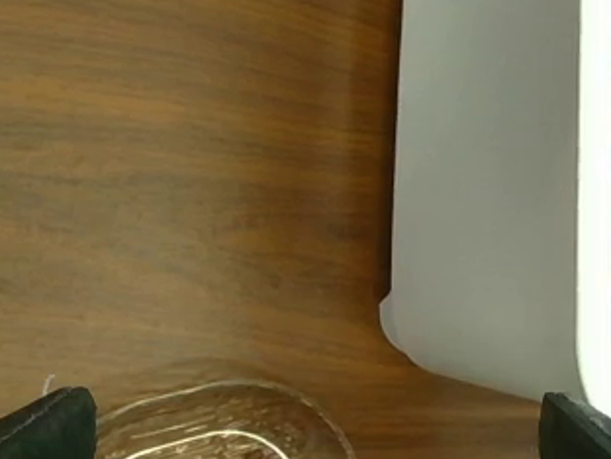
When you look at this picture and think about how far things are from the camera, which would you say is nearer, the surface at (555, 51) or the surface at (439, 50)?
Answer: The surface at (555, 51)
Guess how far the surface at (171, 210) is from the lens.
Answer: Approximately 0.332 m
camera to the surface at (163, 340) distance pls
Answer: Approximately 0.324 m
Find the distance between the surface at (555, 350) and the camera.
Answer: Approximately 0.215 m
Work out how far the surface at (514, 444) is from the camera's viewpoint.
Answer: Approximately 0.390 m
